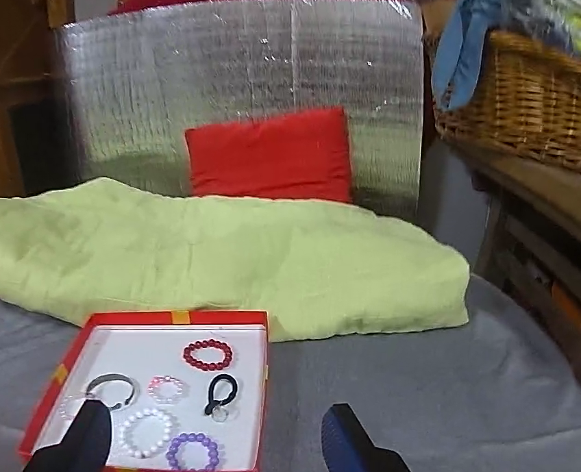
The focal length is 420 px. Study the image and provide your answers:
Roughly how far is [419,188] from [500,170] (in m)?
0.418

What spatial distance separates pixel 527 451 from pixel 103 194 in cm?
88.8

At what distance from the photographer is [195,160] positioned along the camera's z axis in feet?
3.515

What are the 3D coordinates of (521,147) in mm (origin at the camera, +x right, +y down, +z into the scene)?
(414, -167, 658)

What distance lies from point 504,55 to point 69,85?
1.067m

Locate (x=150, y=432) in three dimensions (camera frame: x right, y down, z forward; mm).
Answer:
(-150, 215, 407)

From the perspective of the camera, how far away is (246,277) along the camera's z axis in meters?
0.620

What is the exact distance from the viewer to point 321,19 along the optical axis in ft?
3.166

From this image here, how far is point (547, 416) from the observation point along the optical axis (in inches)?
17.04

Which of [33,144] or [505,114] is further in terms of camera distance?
[33,144]

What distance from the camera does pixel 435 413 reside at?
0.453 metres

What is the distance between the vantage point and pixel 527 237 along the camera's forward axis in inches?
38.72

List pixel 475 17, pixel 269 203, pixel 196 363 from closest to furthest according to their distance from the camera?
pixel 196 363, pixel 475 17, pixel 269 203

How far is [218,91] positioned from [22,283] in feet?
2.359

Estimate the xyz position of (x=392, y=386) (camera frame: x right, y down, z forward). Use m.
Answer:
(0.135, 0.184, 0.499)

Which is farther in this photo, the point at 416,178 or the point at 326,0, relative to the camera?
the point at 416,178

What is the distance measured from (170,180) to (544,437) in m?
1.068

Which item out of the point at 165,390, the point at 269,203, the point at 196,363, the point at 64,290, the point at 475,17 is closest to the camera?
the point at 165,390

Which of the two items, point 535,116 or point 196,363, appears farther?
point 535,116

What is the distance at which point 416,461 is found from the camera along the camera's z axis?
1.273 feet

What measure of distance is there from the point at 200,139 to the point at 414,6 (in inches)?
25.76

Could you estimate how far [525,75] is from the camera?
60.6cm

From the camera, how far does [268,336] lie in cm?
58.0
